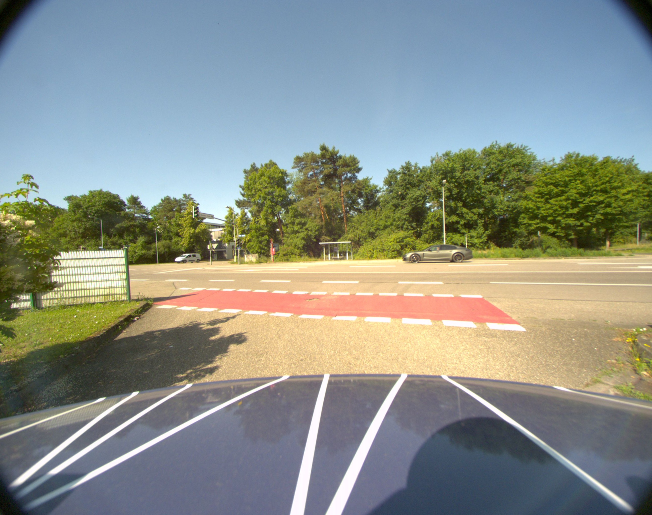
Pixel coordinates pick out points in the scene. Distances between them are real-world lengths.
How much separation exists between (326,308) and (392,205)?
33299 millimetres

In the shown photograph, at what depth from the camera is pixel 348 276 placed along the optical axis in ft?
38.1

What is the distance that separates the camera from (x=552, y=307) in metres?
5.26

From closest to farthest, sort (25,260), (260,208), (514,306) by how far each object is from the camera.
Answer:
(25,260)
(514,306)
(260,208)

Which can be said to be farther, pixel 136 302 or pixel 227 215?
pixel 227 215

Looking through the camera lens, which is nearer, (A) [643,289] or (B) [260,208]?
(A) [643,289]

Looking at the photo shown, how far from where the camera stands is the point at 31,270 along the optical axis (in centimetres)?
264

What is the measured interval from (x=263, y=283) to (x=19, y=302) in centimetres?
798

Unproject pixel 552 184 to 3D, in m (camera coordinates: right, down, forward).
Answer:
(22.03, -7.41, 22.38)

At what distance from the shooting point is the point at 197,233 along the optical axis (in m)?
48.6

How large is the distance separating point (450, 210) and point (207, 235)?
4787cm

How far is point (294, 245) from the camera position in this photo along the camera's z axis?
33427 millimetres

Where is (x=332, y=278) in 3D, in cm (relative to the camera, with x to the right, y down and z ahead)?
(27, 90, 1110)

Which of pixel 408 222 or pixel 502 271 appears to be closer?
pixel 502 271

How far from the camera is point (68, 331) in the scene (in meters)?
4.54

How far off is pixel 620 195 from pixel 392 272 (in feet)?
79.2

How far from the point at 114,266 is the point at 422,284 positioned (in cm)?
967

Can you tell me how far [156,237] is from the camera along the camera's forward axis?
5435cm

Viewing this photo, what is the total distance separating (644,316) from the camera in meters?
4.47

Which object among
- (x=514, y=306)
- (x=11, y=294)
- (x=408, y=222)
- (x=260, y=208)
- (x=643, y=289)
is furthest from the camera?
(x=260, y=208)

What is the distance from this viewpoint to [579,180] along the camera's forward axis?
20.9 metres

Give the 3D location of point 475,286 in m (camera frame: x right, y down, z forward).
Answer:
(5.05, 0.90, 7.79)

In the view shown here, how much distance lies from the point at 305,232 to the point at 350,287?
23.9 meters
